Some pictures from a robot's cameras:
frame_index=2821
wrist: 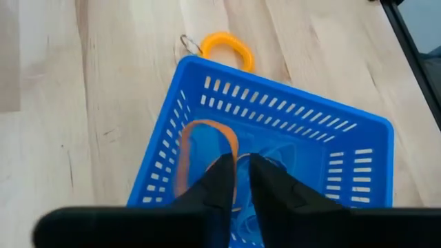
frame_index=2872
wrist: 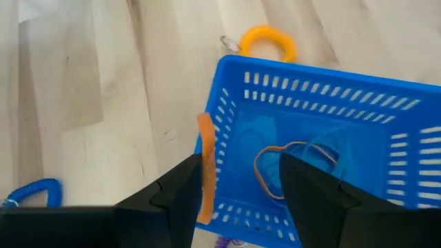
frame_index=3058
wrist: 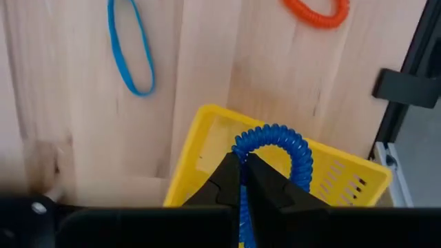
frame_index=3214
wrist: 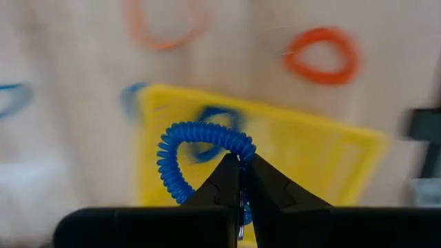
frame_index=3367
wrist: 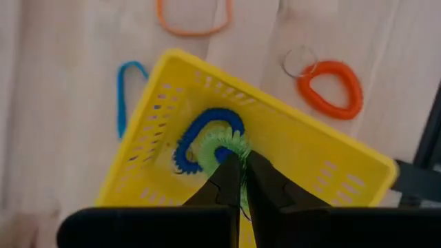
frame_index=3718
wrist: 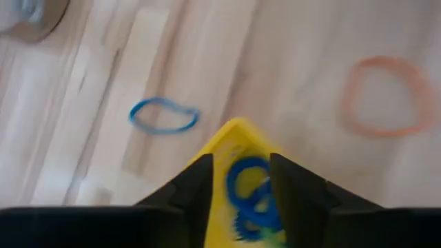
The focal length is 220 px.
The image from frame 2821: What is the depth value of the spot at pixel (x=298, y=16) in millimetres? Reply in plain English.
Somewhere near 242 mm.
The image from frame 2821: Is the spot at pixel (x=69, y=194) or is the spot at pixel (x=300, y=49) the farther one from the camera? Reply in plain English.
The spot at pixel (x=300, y=49), it's more distant.
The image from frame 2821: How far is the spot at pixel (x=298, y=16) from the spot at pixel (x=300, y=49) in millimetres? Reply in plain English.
It comes to 42 mm.
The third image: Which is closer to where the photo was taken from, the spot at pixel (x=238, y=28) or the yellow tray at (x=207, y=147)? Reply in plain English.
I'd say the spot at pixel (x=238, y=28).
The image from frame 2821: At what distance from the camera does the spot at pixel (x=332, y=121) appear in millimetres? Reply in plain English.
167 mm.
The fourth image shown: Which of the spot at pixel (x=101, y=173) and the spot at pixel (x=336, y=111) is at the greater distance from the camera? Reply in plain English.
the spot at pixel (x=101, y=173)
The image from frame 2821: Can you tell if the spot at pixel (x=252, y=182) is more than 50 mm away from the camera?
yes
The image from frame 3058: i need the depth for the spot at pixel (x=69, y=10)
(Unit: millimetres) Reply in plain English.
170 mm from the camera.
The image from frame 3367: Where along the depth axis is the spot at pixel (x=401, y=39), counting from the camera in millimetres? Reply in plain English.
About 178 mm.
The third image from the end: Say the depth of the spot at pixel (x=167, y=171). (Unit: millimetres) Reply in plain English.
114 mm, roughly.
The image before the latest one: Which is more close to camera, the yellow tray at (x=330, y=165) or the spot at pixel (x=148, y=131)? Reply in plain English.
The spot at pixel (x=148, y=131) is in front.
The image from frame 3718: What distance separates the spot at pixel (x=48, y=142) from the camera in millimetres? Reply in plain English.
The depth is 275 mm.
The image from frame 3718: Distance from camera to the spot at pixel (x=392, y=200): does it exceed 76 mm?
yes
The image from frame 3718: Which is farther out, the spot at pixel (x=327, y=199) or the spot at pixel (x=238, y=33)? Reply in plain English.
It would be the spot at pixel (x=238, y=33).
